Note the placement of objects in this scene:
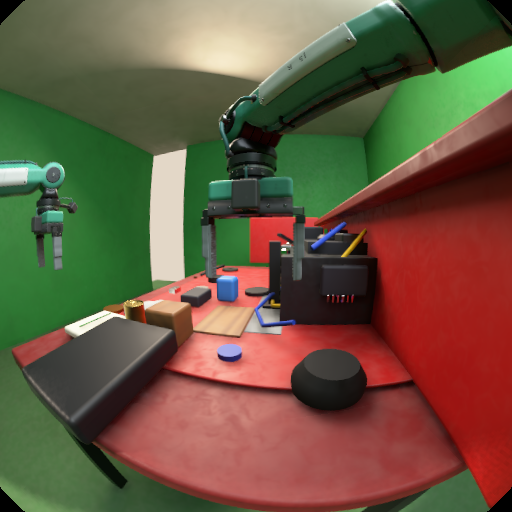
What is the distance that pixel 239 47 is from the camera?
109.7cm

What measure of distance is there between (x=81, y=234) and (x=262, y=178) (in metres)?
2.86

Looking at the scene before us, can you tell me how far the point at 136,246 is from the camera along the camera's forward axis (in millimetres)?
3146

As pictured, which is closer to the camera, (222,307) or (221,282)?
(222,307)

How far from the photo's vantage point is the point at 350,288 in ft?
1.73

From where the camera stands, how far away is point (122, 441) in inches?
6.29

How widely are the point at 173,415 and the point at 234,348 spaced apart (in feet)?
0.68

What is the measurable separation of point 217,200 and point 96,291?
117.89 inches

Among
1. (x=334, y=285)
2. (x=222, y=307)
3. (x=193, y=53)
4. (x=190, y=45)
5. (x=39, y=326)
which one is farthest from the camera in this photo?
(x=39, y=326)

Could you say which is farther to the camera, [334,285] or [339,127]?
[339,127]

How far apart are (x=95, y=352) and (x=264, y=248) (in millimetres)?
1814

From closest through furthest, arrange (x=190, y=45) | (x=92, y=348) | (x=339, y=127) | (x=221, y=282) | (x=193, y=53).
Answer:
(x=92, y=348) → (x=221, y=282) → (x=190, y=45) → (x=193, y=53) → (x=339, y=127)

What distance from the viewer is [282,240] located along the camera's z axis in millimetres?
1989

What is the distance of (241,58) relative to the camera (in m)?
1.24

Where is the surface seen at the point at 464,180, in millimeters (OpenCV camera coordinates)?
(284, -103, 167)

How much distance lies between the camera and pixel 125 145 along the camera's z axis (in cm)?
257.0

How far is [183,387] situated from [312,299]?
1.322 feet

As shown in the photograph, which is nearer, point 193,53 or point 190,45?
point 190,45

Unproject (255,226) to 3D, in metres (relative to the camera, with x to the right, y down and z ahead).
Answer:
(-0.005, -0.289, 2.022)

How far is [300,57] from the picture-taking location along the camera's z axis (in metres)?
0.13

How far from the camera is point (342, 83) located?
0.12 meters

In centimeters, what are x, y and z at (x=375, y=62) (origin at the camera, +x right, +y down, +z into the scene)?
(9.5, -15.4, 9.4)

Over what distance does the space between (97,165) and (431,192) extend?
130.76 inches
